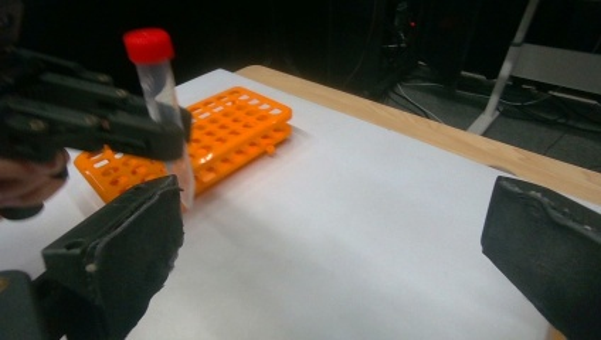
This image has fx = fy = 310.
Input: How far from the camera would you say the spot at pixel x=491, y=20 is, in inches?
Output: Roughly 66.3in.
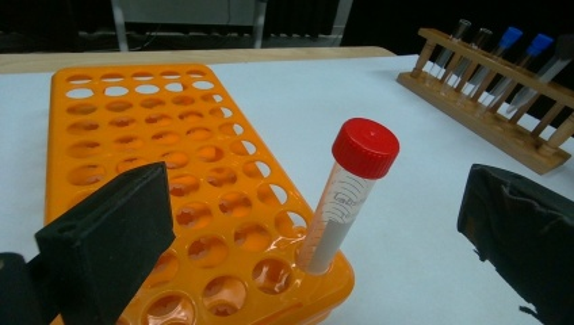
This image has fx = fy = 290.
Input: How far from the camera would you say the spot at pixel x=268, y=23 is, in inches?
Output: Roughly 89.2in.
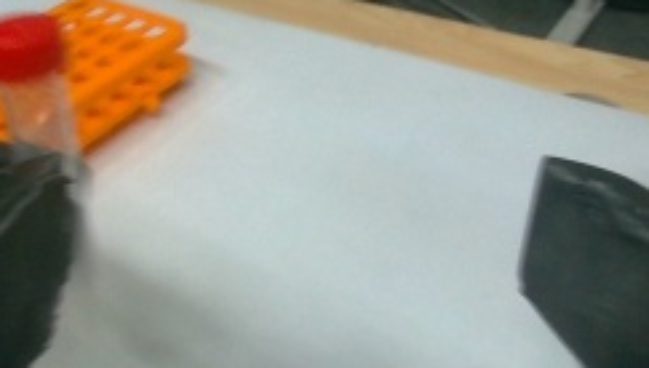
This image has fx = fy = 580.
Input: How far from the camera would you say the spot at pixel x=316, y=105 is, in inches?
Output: Roughly 16.0in.
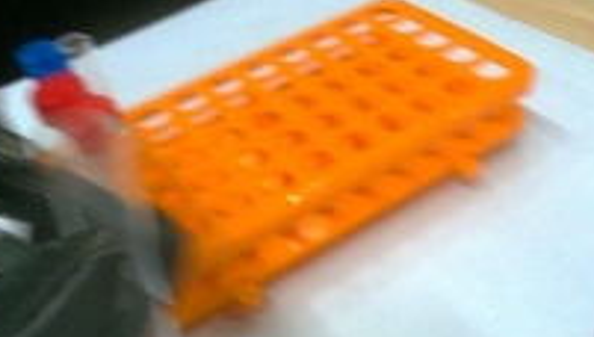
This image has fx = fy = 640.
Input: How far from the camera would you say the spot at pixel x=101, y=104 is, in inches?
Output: Roughly 8.8in.
